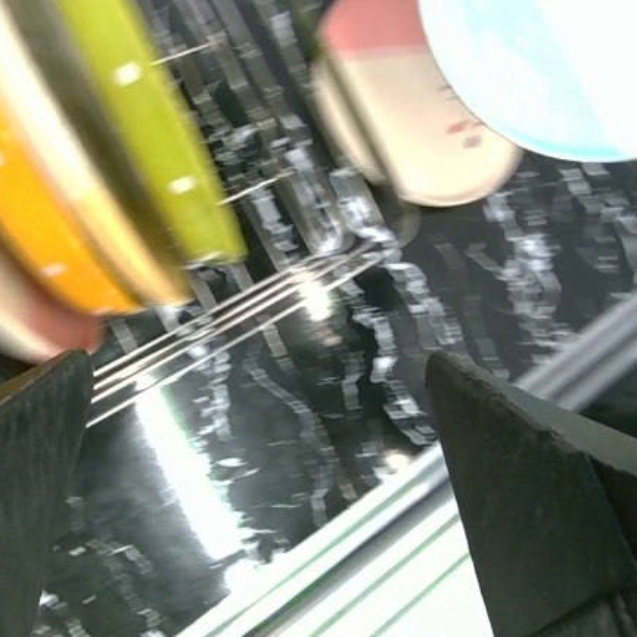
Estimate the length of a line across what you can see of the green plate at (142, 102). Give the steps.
True size: about 2.8 cm
Opposite edges: (106, 111), (170, 79)
Size in pixels = sqrt((170 - 106)^2 + (111 - 79)^2) = 72 px
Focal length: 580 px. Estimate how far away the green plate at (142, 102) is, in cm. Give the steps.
Distance = focal length * true size / size in pixels = 580 * 2.8 / 72 = 22.6 cm
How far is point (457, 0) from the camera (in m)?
0.310
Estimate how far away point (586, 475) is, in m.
0.076
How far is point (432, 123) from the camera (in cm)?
50.2
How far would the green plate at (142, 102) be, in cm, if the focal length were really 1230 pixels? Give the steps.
Distance = focal length * true size / size in pixels = 1230 * 2.8 / 72 = 47.8 cm
